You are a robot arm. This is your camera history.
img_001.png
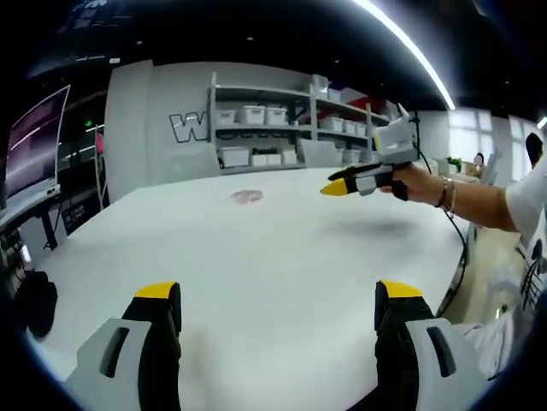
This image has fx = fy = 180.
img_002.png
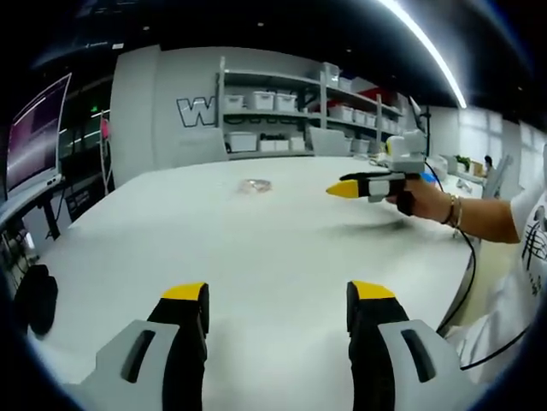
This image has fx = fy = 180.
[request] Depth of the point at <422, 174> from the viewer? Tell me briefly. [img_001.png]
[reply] Somewhere near 23.4 centimetres.
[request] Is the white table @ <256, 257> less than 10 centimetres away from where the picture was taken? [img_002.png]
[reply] nope
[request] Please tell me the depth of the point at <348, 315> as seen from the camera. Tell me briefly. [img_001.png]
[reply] Around 13.5 centimetres.
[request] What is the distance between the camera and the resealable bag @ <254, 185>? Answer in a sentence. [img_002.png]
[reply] Its depth is about 44.4 centimetres.
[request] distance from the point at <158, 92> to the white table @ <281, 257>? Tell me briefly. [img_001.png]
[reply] Straight line: 301.9 centimetres.
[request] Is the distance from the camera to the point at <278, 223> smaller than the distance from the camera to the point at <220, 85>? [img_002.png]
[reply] yep
